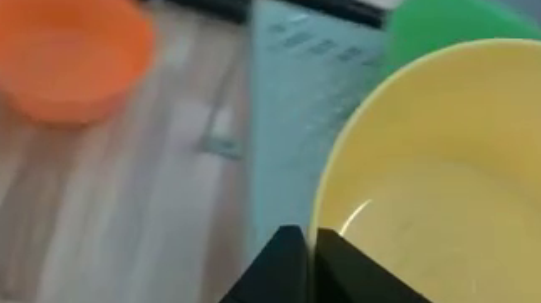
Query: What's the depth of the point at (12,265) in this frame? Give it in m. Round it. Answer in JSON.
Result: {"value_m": 0.31}
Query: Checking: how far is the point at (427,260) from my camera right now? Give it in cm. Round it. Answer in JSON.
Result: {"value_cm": 14}
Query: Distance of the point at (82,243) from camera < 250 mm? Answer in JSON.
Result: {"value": false}
